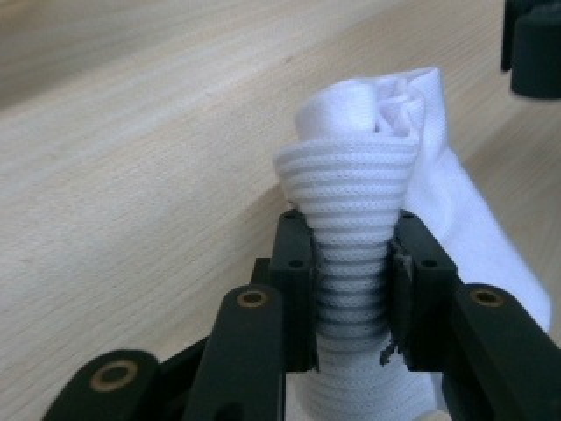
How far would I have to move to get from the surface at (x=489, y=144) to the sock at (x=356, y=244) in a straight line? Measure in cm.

roughly 13.4 centimetres

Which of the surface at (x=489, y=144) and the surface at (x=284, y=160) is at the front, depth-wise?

the surface at (x=284, y=160)

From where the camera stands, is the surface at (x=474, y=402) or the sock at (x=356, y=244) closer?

the surface at (x=474, y=402)

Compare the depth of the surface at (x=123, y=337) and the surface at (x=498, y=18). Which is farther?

the surface at (x=498, y=18)

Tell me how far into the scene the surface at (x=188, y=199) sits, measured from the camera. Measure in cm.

roughly 12.5 centimetres

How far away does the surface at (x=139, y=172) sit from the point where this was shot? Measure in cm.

roughly 12.2 centimetres

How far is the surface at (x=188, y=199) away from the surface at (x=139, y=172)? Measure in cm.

roughly 1.7 centimetres

